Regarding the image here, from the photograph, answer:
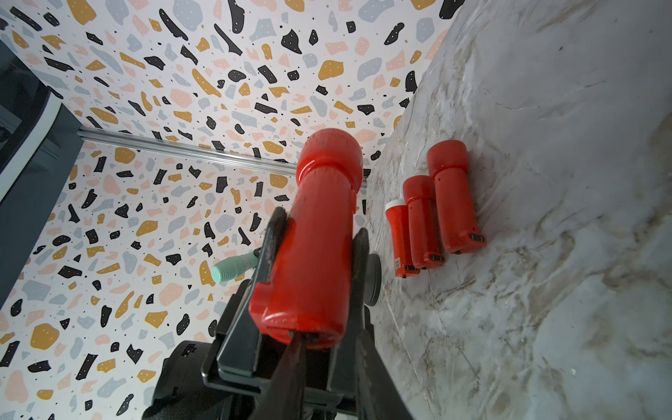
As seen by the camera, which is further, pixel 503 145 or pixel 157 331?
pixel 157 331

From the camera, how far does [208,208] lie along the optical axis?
0.762 m

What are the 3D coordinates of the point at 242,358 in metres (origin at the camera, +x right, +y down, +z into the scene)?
(-0.044, 0.070, 0.117)

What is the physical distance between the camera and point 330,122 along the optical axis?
2.097 feet

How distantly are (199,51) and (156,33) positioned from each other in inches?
3.22

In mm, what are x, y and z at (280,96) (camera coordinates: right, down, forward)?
(-127, -260, 588)

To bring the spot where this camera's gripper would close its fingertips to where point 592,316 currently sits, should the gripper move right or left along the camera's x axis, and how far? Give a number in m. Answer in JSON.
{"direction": "right", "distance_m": 0.162}

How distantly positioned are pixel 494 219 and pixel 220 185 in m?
0.776

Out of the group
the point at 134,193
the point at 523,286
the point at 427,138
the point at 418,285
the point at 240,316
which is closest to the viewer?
the point at 240,316

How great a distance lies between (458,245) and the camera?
0.241 meters

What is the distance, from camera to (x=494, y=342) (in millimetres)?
214

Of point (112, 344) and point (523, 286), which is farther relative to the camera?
point (112, 344)

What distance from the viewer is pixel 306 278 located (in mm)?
90

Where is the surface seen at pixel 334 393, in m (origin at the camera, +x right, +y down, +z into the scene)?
(0.002, 0.091, 0.123)

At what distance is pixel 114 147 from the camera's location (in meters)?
0.780

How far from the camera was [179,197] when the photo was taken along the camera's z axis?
0.759m

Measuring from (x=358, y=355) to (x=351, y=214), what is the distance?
62 mm

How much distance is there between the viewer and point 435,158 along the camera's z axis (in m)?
0.282

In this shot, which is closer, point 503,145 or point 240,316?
point 240,316

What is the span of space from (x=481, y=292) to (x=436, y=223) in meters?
0.109

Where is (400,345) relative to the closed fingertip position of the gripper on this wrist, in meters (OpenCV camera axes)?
(0.114, 0.161, 0.294)

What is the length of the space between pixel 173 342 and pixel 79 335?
9.21 inches

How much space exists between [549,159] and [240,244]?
73.0 centimetres

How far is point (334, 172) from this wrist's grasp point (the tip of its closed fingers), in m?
0.084

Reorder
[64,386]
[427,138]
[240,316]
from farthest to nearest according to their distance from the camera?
[64,386] > [427,138] > [240,316]

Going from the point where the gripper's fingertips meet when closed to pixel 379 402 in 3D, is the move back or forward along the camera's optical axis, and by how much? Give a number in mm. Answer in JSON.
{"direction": "back", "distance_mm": 34}

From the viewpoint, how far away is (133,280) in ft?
2.186
